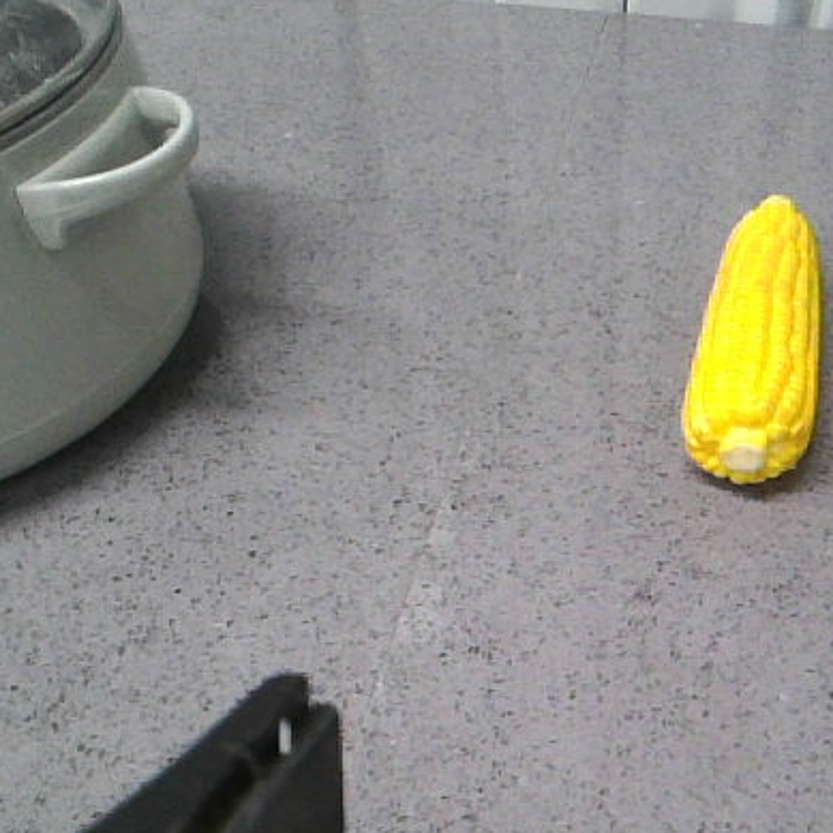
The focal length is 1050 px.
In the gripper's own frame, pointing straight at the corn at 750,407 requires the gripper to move down.
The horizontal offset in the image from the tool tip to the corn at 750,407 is 6.2 cm to the right.
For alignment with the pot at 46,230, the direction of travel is left.
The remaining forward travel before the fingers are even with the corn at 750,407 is 27.1 cm.
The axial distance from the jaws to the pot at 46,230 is 25.6 cm.
